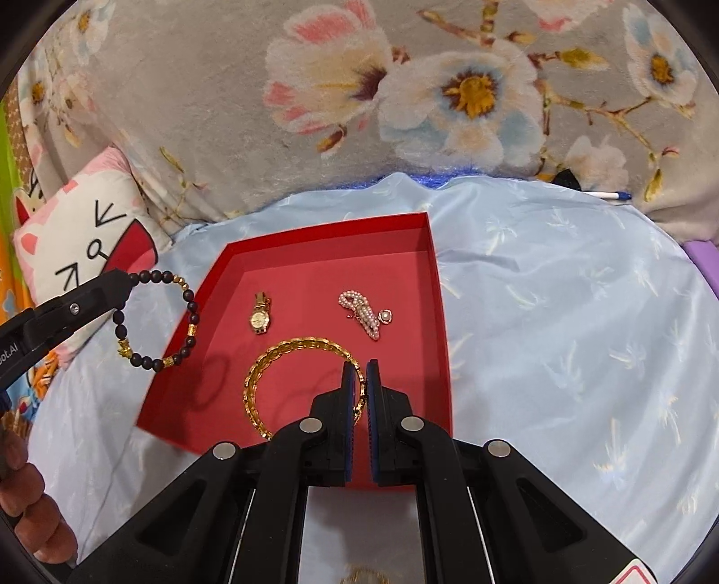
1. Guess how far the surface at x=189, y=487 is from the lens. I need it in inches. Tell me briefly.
The camera sees the surface at x=189, y=487 at a depth of 1.9 inches.
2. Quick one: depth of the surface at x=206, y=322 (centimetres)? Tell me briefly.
The range from the camera to the surface at x=206, y=322 is 27.0 centimetres.
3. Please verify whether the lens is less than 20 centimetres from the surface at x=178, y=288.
no
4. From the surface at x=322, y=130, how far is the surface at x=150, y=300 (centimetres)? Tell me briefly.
Measured point to point, the surface at x=322, y=130 and the surface at x=150, y=300 are 37.1 centimetres apart.
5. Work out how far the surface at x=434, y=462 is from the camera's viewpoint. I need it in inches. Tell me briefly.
The surface at x=434, y=462 has a depth from the camera of 2.4 inches.
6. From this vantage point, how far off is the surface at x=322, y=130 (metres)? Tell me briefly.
The camera is separated from the surface at x=322, y=130 by 0.325 metres.
